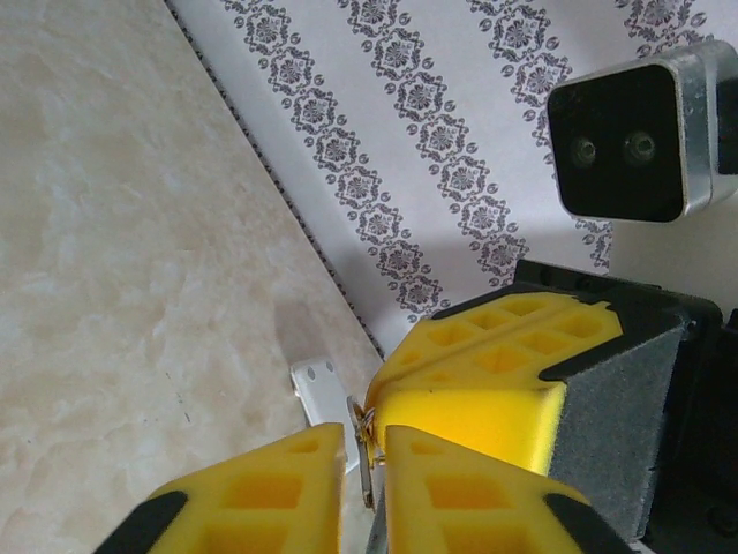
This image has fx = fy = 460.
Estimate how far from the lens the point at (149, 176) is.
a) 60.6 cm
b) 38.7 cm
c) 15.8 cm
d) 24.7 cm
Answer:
b
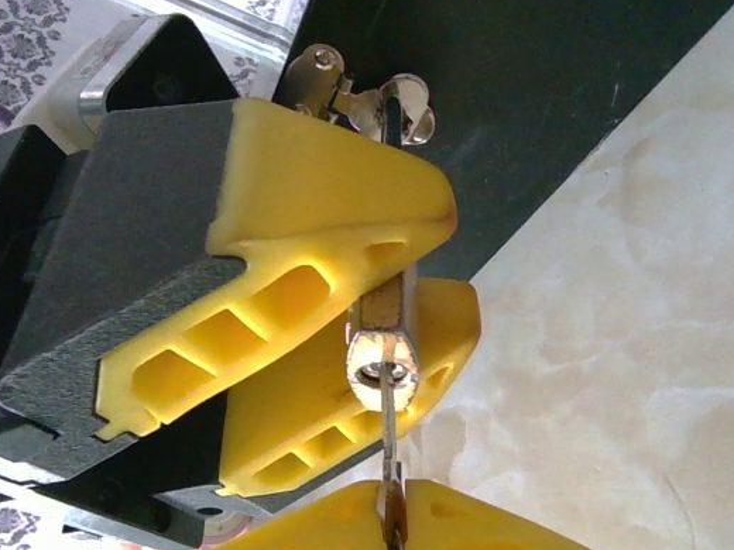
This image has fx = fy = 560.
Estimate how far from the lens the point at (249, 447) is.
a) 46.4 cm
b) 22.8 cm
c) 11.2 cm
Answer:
c
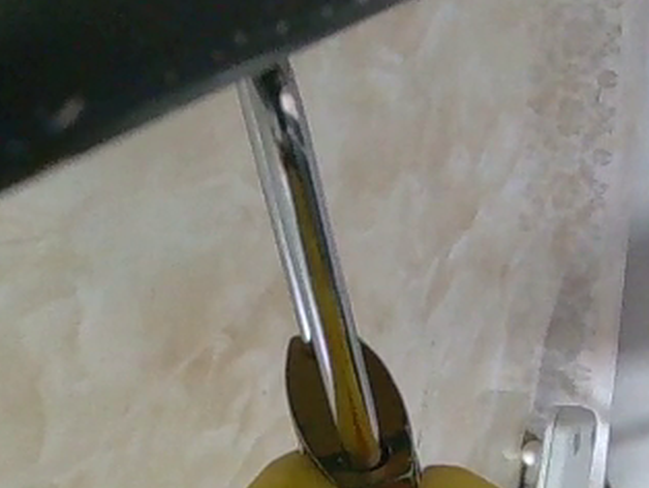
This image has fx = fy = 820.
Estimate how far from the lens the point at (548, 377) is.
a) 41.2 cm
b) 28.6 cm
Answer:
a
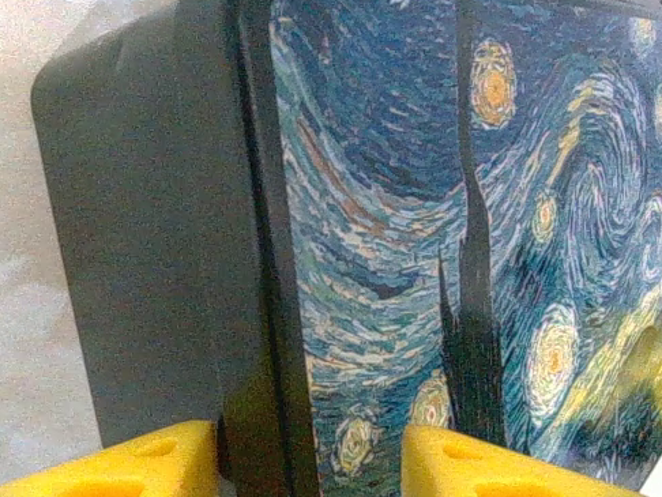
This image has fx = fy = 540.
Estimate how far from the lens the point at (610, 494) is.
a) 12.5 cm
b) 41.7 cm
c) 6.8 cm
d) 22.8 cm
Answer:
c
